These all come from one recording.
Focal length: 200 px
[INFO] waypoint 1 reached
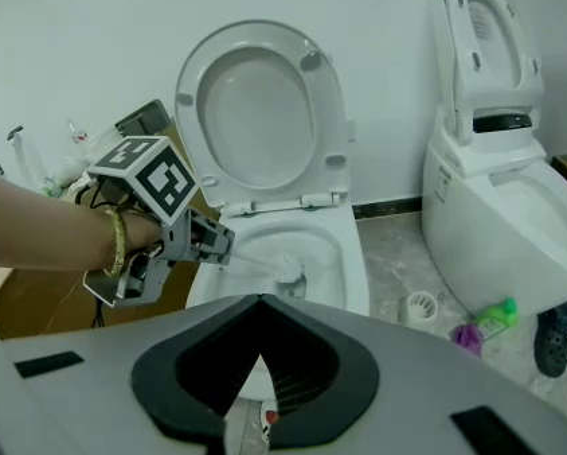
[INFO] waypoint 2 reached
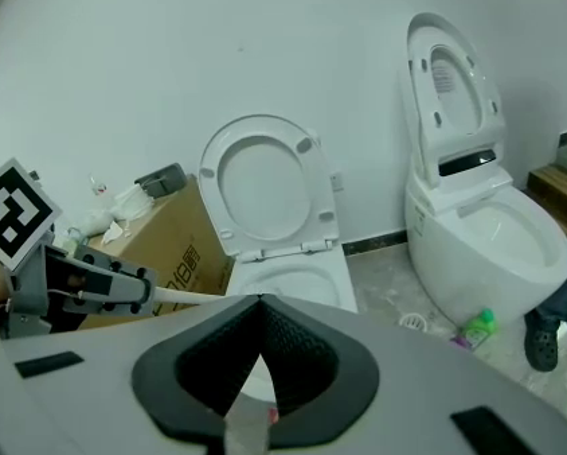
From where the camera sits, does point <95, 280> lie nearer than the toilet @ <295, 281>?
Yes.
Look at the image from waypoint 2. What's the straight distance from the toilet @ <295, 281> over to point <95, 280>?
~58.2 cm.
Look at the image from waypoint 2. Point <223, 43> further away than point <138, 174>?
No.
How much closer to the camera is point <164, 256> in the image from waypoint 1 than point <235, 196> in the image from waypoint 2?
37.4 cm.
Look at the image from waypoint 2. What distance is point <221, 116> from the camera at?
~67.0 cm.
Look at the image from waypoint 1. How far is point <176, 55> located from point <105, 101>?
~38.4 cm.
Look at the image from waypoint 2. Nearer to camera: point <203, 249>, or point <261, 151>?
Point <261, 151>.
